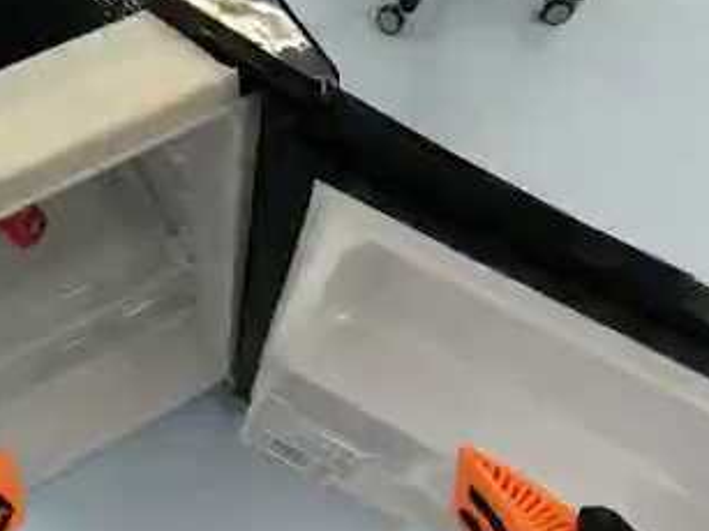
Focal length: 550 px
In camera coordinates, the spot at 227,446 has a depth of 92.9 cm.
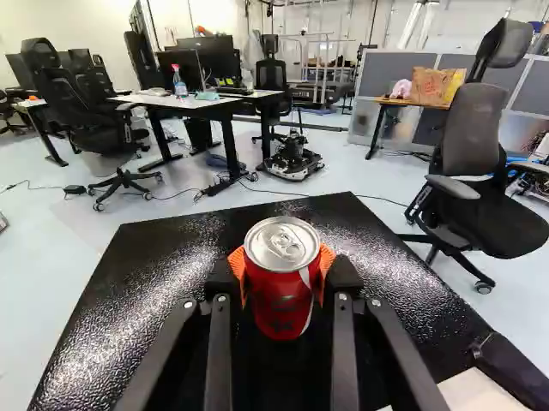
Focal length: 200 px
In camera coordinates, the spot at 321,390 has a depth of 18.2 cm.
